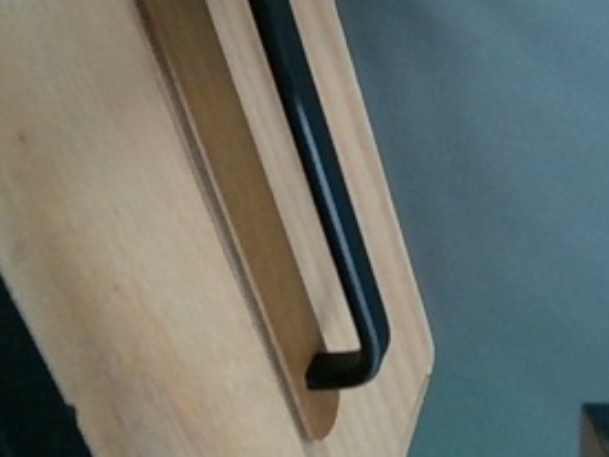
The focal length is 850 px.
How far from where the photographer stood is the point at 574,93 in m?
0.352

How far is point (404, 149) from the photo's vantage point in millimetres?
396

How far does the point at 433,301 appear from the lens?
1.436ft

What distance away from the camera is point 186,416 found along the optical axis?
22.8 cm

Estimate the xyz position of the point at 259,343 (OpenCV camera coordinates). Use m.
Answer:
(-0.013, 0.035, 0.269)

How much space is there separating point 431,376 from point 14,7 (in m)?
0.335

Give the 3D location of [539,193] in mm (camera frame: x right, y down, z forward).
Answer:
(108, -16, 383)

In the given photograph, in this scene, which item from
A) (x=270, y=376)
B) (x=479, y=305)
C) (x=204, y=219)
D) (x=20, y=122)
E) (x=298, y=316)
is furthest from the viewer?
(x=479, y=305)

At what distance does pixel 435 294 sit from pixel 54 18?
11.11 inches

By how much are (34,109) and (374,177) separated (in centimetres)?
22.3

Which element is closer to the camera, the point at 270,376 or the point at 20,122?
the point at 20,122

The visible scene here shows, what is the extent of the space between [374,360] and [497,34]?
152 millimetres

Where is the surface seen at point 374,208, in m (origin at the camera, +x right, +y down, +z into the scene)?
(0.032, -0.009, 0.385)

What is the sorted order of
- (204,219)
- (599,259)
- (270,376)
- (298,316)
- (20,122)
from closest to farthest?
(20,122) → (204,219) → (270,376) → (298,316) → (599,259)

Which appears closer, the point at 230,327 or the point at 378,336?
the point at 230,327

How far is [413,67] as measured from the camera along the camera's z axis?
1.219 feet

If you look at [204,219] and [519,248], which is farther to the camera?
[519,248]

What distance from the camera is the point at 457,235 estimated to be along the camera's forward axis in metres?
0.411

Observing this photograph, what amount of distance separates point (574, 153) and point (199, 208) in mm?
194

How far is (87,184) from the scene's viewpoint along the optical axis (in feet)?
0.657

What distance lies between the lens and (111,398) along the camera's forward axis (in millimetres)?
200

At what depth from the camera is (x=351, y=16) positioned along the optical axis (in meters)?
0.369

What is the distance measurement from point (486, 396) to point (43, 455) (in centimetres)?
35.6
